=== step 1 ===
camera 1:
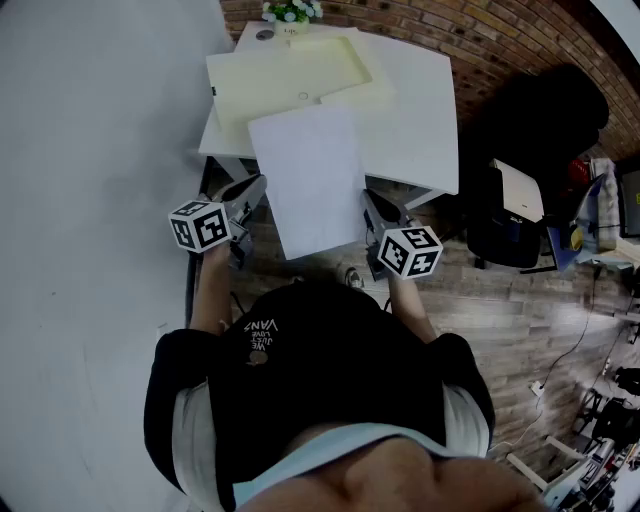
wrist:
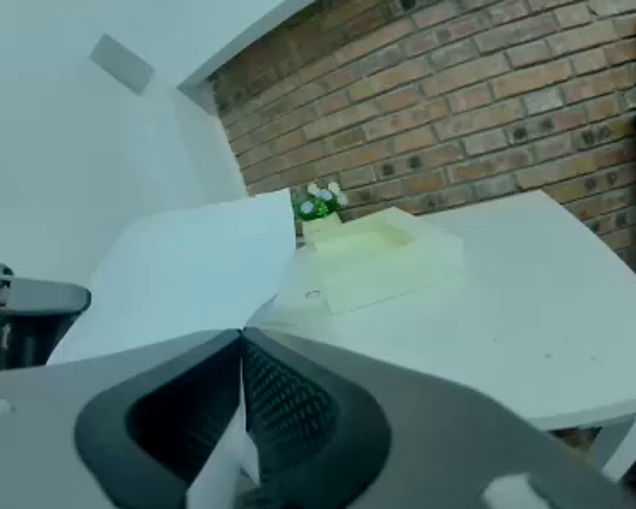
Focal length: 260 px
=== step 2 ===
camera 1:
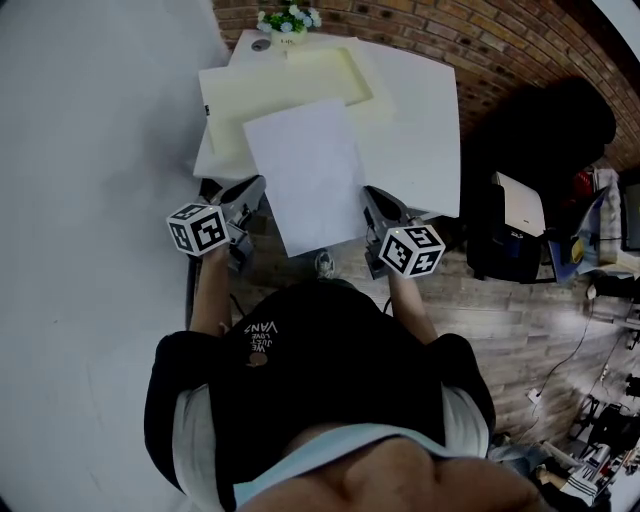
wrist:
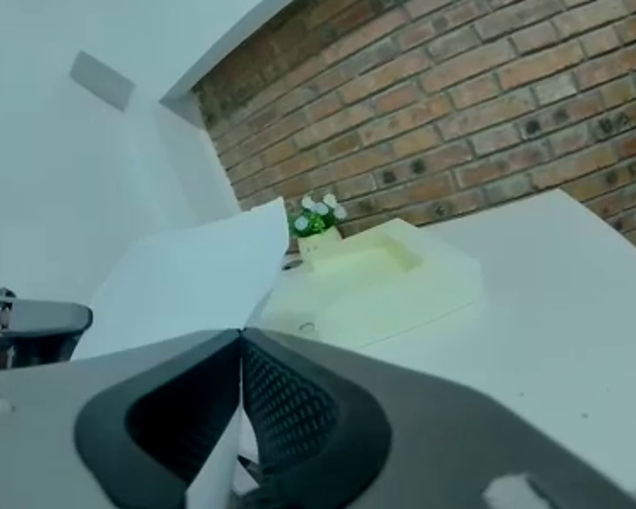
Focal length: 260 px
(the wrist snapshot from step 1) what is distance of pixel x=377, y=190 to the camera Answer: roughly 0.768 m
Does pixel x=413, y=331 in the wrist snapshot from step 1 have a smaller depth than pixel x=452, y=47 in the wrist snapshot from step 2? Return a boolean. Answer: true
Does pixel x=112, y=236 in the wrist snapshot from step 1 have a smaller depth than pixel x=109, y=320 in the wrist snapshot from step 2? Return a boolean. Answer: false
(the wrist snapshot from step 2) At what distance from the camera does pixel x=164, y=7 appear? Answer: roughly 0.458 m
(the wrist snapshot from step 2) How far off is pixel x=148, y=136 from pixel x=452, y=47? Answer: roughly 0.874 m
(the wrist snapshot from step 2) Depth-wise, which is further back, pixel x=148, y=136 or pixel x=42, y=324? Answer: pixel x=148, y=136
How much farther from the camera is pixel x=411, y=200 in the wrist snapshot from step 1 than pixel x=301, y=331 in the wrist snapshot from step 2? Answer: 0.289 m
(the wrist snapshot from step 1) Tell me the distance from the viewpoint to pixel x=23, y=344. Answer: roughly 0.152 m
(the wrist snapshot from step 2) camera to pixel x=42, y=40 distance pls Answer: roughly 0.349 m
